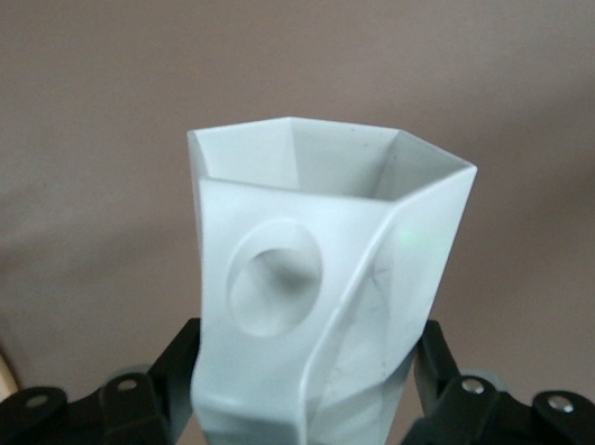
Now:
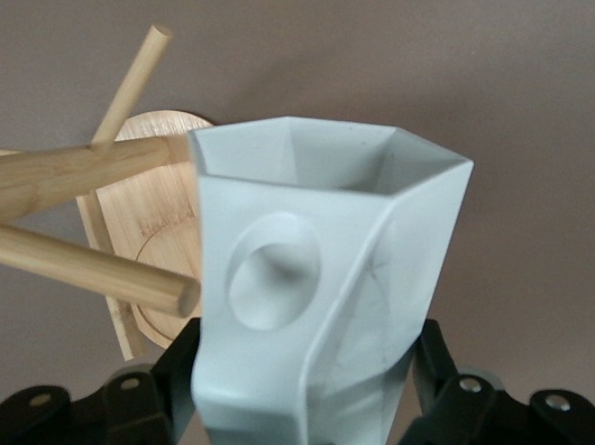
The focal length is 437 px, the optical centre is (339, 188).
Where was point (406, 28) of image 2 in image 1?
[115, 159]
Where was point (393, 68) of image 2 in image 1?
[108, 195]
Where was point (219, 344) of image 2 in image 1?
moved
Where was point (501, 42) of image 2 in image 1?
hidden
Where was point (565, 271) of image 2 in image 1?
hidden
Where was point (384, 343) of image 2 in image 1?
moved
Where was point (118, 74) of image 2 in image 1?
out of view
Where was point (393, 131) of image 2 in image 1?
moved
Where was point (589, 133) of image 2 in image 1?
hidden
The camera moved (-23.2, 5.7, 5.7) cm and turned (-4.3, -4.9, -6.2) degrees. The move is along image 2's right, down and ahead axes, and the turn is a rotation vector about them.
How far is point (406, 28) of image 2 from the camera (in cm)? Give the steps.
Same point in image 1: (115, 159)
Lens distortion: small
With the camera's turn undone = (115, 159) rotated by (4.3, 4.9, 6.2) degrees = (164, 106)
Shift in x = 164 - 406 = -242 px
Pixels from centre = 164 - 339 = -175 px
Depth = (focal length * move right - pixels from centre * move ahead) / shift = (437 * (-23.2) - (-175) * 5.7) / (-242) = (-10138.4 - (-997.5)) / (-242) = -9140.9 / (-242) = 37.8 cm
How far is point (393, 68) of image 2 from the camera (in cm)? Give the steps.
Same point in image 1: (108, 195)
Lens distortion: small
With the camera's turn undone = (108, 195) rotated by (4.3, 4.9, 6.2) degrees = (155, 140)
Shift in x = 155 - 393 = -238 px
Pixels from centre = 155 - 339 = -184 px
Depth = (focal length * move right - pixels from centre * move ahead) / shift = (437 * (-23.2) - (-184) * 5.7) / (-238) = (-10138.4 - (-1048.8)) / (-238) = -9089.6 / (-238) = 38.2 cm
